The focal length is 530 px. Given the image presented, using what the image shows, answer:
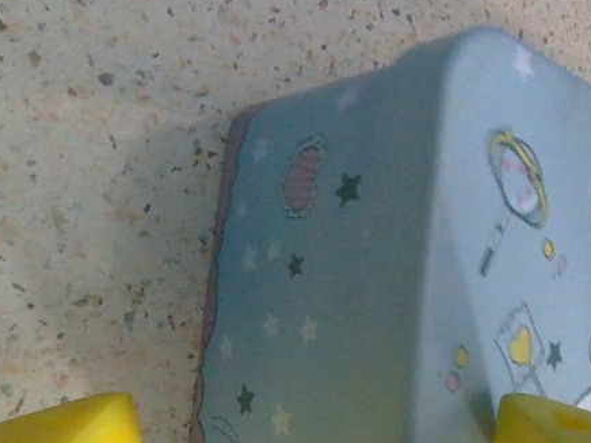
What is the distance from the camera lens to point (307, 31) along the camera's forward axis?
0.157 metres

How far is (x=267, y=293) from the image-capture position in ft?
0.377

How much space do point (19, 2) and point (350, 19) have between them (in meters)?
0.095

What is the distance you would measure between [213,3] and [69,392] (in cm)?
10.3

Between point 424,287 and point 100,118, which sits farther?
point 100,118

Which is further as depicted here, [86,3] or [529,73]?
[86,3]

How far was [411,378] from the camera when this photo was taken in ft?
0.261

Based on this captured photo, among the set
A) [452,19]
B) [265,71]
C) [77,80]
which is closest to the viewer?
[77,80]

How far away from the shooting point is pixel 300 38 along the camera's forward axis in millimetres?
156

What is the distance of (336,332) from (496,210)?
0.115 feet

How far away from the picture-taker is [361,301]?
9.0cm

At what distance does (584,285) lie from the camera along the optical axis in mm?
108

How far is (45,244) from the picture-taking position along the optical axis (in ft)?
0.384

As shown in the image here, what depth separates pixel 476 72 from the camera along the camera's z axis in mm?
85

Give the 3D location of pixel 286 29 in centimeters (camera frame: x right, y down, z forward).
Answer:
(-0.2, -5.6, 15.3)

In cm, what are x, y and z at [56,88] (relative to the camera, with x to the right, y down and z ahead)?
(-5.3, -2.9, 11.8)

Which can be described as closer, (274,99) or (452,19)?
(274,99)

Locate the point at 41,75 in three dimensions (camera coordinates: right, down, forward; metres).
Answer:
(-0.055, -0.032, 0.116)

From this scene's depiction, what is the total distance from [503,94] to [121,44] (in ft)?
0.286

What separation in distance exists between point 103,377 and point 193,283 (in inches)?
1.21

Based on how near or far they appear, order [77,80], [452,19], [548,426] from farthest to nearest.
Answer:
1. [452,19]
2. [77,80]
3. [548,426]

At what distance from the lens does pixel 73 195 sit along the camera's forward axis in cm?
12.0

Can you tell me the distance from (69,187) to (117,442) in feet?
0.196
